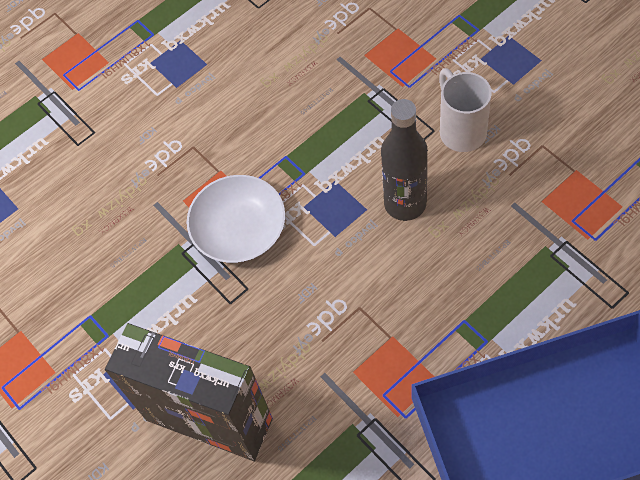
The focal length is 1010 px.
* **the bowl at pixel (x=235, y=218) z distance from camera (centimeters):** 143
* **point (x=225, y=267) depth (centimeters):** 140
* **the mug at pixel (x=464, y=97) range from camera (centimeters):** 144
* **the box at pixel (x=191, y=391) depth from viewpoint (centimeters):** 111
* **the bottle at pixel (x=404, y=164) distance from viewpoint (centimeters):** 128
